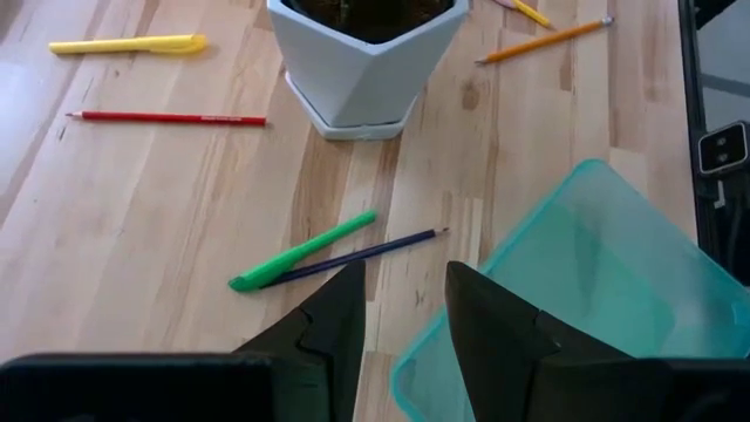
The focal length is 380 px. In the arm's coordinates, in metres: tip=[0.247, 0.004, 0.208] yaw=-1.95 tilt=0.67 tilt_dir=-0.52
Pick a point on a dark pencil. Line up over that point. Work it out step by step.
Dark pencil: at (417, 238)
Where the gripper would land: (362, 317)
Gap right in the picture ≈ 0.049 m
Gap up in the picture ≈ 0.069 m
Picture right, in the arm's axes = (cos(yaw), sin(yaw)) = (cos(-1.95), sin(-1.95)) = (-0.370, -0.929)
Picture up, in the arm's axes = (-sin(yaw), cos(yaw)) = (0.929, -0.370)
Move = gap right × picture right + gap up × picture up = 0.049 × (-0.370, -0.929) + 0.069 × (0.929, -0.370) = (0.046, -0.071) m
Target = tip + move = (0.247, 0.004) + (0.046, -0.071) = (0.293, -0.067) m
Length of the move = √(0.046² + (-0.071)²) = 0.085 m
Lined up to begin with (within 0.02 m)? 0.085 ≥ 0.02, so no
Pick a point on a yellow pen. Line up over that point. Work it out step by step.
Yellow pen: at (176, 45)
Where the gripper would land: (362, 317)
Gap right in the picture ≈ -0.185 m
Gap up in the picture ≈ 0.253 m
Picture right, in the arm's axes = (cos(yaw), sin(yaw)) = (cos(-1.95), sin(-1.95)) = (-0.370, -0.929)
Picture up, in the arm's axes = (-sin(yaw), cos(yaw)) = (0.929, -0.370)
Move = gap right × picture right + gap up × picture up = -0.185 × (-0.370, -0.929) + 0.253 × (0.929, -0.370) = (0.303, 0.078) m
Target = tip + move = (0.247, 0.004) + (0.303, 0.078) = (0.550, 0.082) m
Length of the move = √(0.303² + 0.078²) = 0.313 m
Lined up to begin with (within 0.02 m)? 0.313 ≥ 0.02, so no
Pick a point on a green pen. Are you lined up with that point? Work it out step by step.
Green pen: at (251, 280)
Where the gripper would land: (362, 317)
Gap right in the picture ≈ -0.092 m
Gap up in the picture ≈ 0.028 m
Picture right, in the arm's axes = (cos(yaw), sin(yaw)) = (cos(-1.95), sin(-1.95)) = (-0.370, -0.929)
Picture up, in the arm's axes = (-sin(yaw), cos(yaw)) = (0.929, -0.370)
Move = gap right × picture right + gap up × picture up = -0.092 × (-0.370, -0.929) + 0.028 × (0.929, -0.370) = (0.060, 0.075) m
Target = tip + move = (0.247, 0.004) + (0.060, 0.075) = (0.307, 0.079) m
Length of the move = √(0.060² + 0.075²) = 0.096 m
Lined up (within 0.02 m)? 0.096 ≥ 0.02, so no
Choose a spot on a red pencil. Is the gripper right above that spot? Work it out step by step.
Red pencil: at (113, 116)
Where the gripper would land: (362, 317)
Gap right in the picture ≈ -0.228 m
Gap up in the picture ≈ 0.173 m
Picture right, in the arm's axes = (cos(yaw), sin(yaw)) = (cos(-1.95), sin(-1.95)) = (-0.370, -0.929)
Picture up, in the arm's axes = (-sin(yaw), cos(yaw)) = (0.929, -0.370)
Move = gap right × picture right + gap up × picture up = -0.228 × (-0.370, -0.929) + 0.173 × (0.929, -0.370) = (0.245, 0.148) m
Target = tip + move = (0.247, 0.004) + (0.245, 0.148) = (0.492, 0.152) m
Length of the move = √(0.245² + 0.148²) = 0.286 m
Lined up (within 0.02 m)? 0.286 ≥ 0.02, so no
